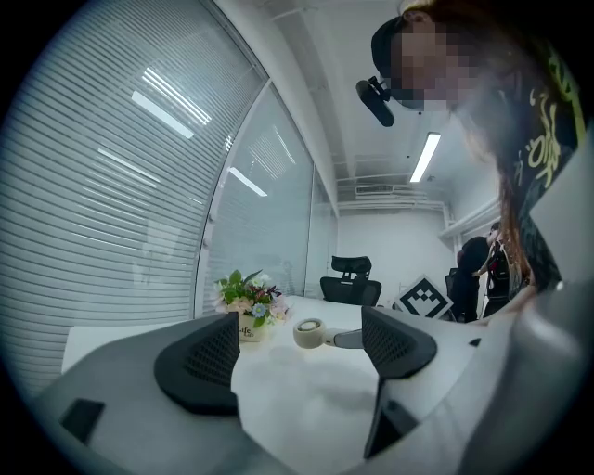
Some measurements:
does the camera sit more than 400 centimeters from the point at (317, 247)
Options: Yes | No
No
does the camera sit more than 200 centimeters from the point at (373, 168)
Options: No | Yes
Yes
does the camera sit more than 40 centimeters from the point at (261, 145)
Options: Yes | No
Yes
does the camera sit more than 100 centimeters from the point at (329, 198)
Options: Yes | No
Yes
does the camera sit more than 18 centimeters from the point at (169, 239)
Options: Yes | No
Yes
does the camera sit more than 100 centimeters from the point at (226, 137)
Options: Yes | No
No
